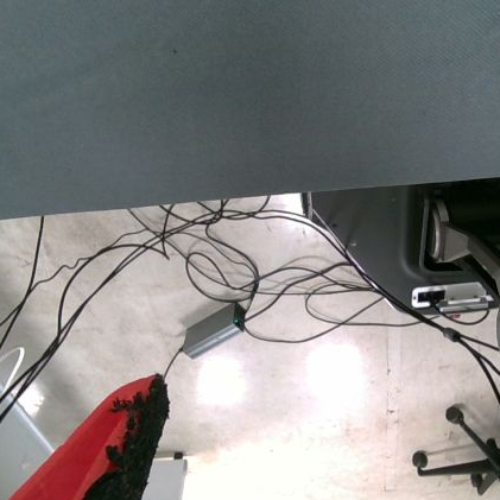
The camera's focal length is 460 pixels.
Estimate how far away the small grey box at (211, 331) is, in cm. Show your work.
Physical size ≈ 22.4 cm
Edge pixels: (182, 348), (245, 312)
Apparent size = √((245 − 182)² + (348 − 312)²) = 73 px
Distance = focal length × physical size ÷ apparent size = 460 × 22.4 ÷ 73 = 141.2 cm
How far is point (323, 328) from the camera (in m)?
1.52
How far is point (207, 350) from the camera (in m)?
1.42
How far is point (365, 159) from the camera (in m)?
0.20
